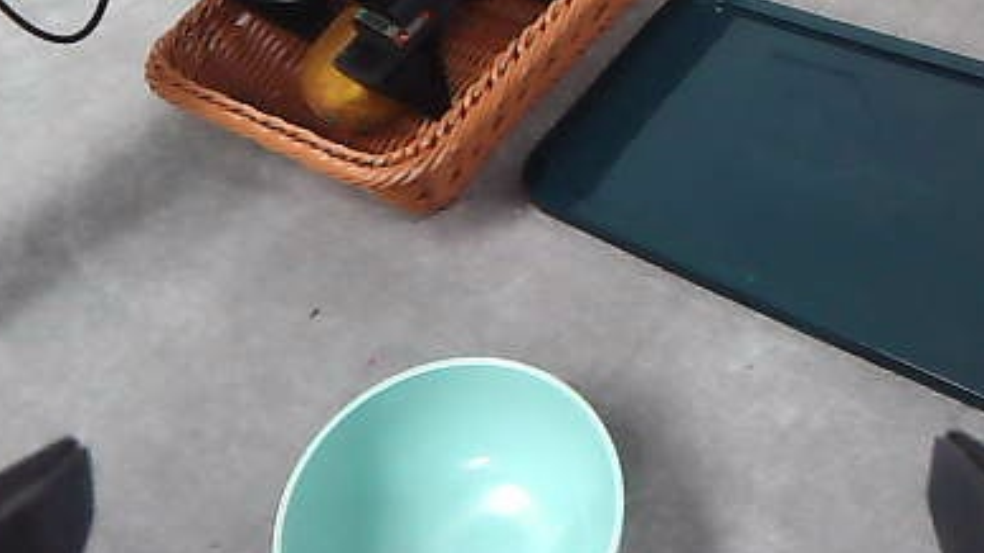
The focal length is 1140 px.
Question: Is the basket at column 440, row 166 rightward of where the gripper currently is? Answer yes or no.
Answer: No

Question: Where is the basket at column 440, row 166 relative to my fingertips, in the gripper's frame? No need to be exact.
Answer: Left: 3 cm; down: 9 cm; forward: 36 cm

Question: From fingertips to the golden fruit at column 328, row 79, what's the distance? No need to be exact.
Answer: About 44 cm

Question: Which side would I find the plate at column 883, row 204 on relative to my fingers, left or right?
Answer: Right

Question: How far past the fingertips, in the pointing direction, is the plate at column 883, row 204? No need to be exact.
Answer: About 34 cm

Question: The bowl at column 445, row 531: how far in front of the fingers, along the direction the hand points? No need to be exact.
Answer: About 25 cm

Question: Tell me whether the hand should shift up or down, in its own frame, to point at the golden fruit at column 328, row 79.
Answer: Down

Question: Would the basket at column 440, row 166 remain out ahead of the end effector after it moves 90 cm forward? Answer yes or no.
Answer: No

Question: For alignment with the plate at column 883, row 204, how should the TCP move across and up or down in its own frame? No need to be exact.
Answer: Right: 16 cm; down: 11 cm

